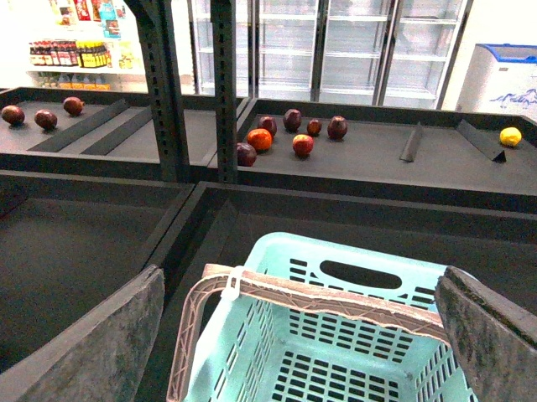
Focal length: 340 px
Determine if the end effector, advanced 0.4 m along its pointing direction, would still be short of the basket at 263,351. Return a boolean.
false

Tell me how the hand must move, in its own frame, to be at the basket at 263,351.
left: 0.016 m / down: 0.354 m / forward: 0.230 m

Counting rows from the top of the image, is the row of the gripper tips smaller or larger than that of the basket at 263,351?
smaller

